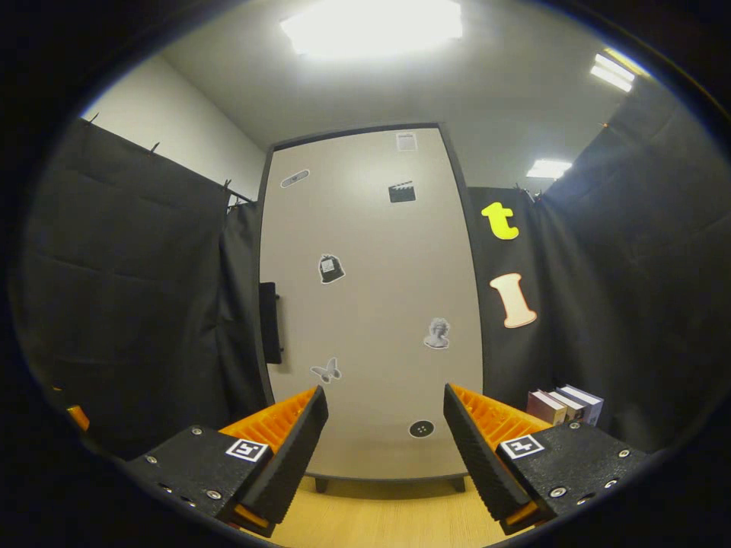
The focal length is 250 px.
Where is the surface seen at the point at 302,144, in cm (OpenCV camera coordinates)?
(-14.9, -33.7, 46.9)

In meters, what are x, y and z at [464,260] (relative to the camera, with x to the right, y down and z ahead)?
(0.153, -0.024, 0.351)

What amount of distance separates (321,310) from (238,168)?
128.06 inches

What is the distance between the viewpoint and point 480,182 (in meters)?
3.02

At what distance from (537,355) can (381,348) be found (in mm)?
985

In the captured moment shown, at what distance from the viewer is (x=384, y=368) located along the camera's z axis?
34.9cm

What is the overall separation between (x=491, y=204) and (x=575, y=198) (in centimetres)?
67.8

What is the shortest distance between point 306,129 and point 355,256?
2.74 metres

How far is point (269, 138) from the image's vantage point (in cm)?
233.2

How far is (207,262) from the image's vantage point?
1269 millimetres

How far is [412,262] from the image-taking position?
36.9 cm

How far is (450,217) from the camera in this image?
14.46 inches

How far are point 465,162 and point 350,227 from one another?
9.985ft

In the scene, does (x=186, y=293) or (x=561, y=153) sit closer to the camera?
(x=186, y=293)

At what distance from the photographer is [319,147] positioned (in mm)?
455

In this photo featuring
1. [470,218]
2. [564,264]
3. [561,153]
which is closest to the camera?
[470,218]

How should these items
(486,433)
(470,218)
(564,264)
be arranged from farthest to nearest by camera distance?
(564,264)
(470,218)
(486,433)

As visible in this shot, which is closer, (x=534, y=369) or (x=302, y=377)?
(x=302, y=377)

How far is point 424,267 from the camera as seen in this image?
1.192 feet

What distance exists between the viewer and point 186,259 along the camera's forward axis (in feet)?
3.71

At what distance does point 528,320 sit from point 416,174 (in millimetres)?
1015

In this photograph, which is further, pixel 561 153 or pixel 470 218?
pixel 561 153

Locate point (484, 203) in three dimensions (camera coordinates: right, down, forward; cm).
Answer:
(76.0, -52.3, 136.5)
